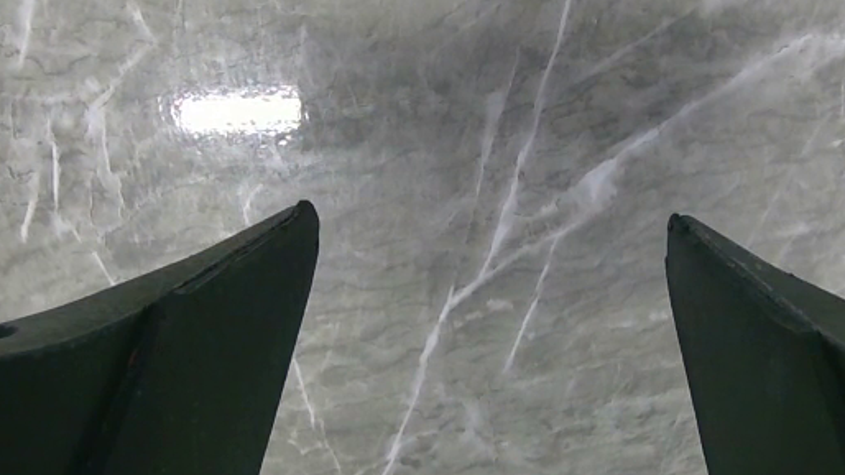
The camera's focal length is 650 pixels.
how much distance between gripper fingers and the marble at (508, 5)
3 in
